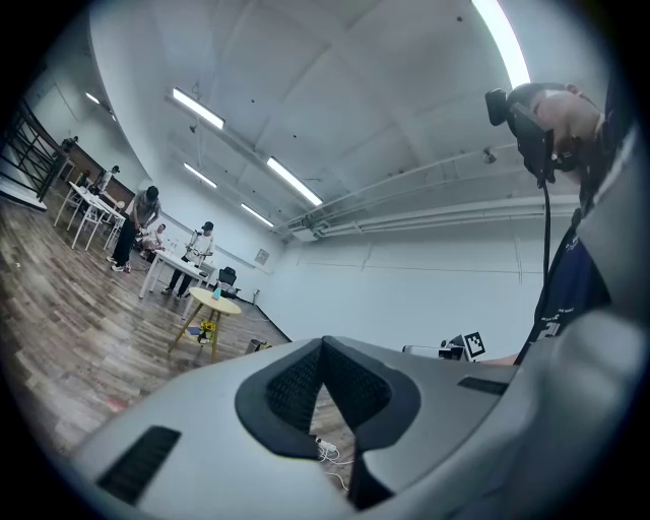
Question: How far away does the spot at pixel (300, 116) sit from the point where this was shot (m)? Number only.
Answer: 2.24

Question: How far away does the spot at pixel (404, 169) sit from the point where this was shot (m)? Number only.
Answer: 2.59

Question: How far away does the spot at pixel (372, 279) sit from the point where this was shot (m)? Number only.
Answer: 2.88

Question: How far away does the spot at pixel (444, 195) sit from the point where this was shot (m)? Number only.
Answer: 2.39

